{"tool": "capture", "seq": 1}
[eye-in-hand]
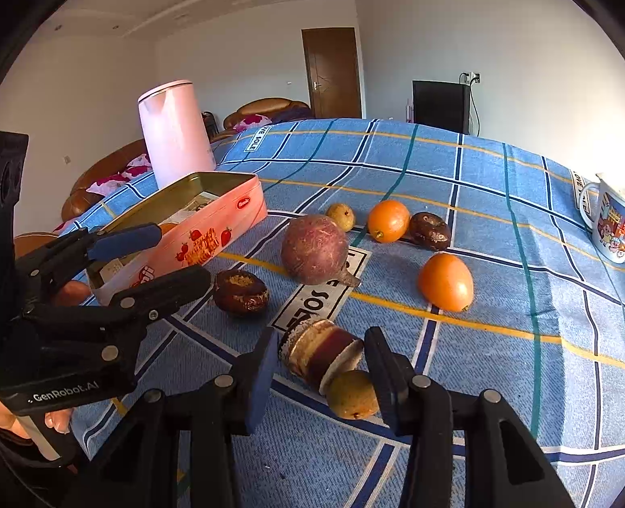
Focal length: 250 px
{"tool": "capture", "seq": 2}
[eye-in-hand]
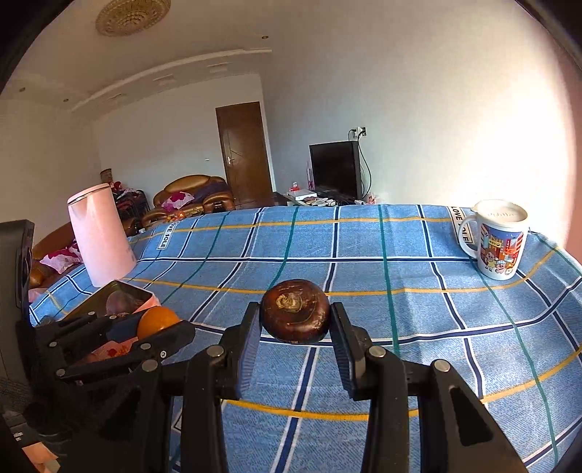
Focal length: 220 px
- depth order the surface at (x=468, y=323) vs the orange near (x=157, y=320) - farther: The surface at (x=468, y=323)
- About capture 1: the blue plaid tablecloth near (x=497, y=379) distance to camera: 0.096 m
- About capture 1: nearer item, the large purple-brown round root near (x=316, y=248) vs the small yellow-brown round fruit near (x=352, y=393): The small yellow-brown round fruit
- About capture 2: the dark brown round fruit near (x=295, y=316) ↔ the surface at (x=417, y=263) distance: 0.264 m
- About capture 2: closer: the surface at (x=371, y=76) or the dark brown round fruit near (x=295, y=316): The dark brown round fruit near (x=295, y=316)
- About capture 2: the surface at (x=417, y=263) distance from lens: 0.297 m
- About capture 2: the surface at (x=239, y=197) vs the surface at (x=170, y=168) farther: The surface at (x=239, y=197)
